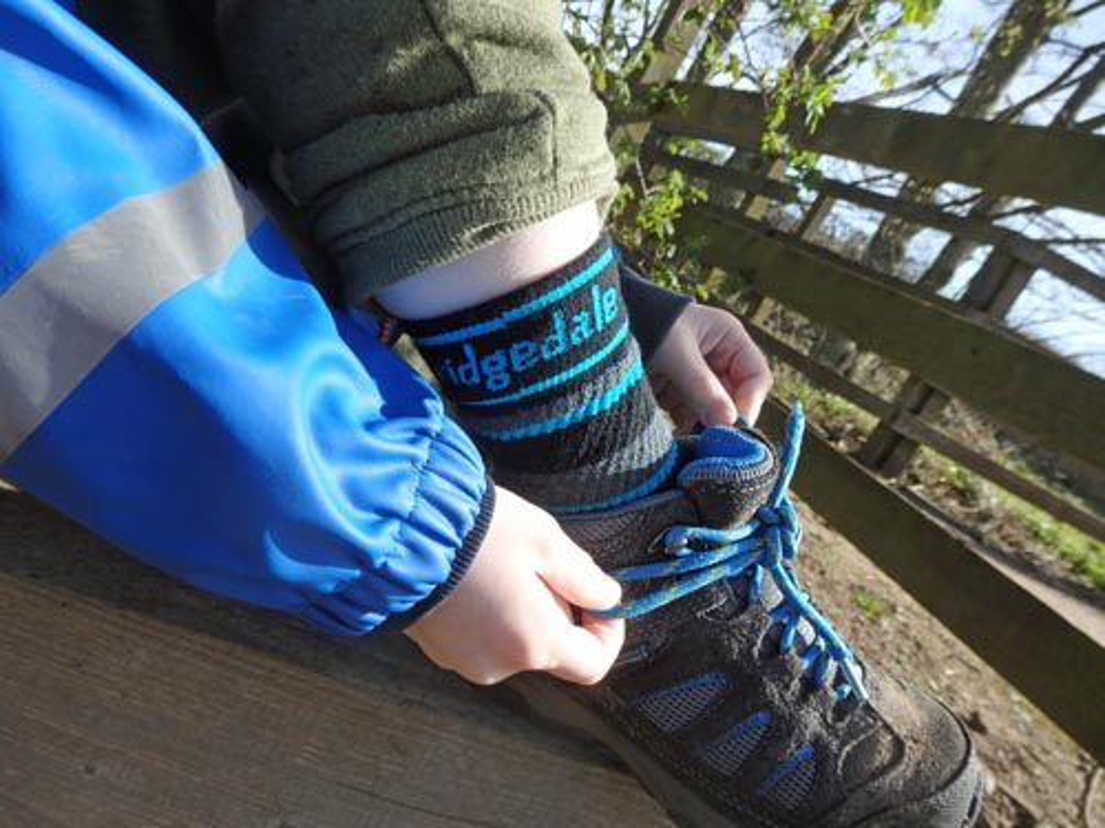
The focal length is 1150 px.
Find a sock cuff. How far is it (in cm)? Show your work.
Position in the image: (529, 336)
Edges: (436, 376), (619, 296)
Apparent size = √((619 - 436)² + (376 - 296)²) = 200 px
Real size ≈ 7.8 cm
Distance from the camera = focal length × real size / apparent size = 1150 × 7.8 / 200 = 44.9 cm
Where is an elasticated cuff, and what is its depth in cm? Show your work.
Position in the image: (454, 570)
Edges: (401, 630), (493, 484)
Apparent size = √((493 - 401)² + (630 - 484)²) = 173 px
Real size ≈ 6.1 cm
Distance from the camera = focal length × real size / apparent size = 1150 × 6.1 / 173 = 40.5 cm
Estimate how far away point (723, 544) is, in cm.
49.0
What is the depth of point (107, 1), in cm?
41.9
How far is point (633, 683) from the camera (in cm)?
48.2
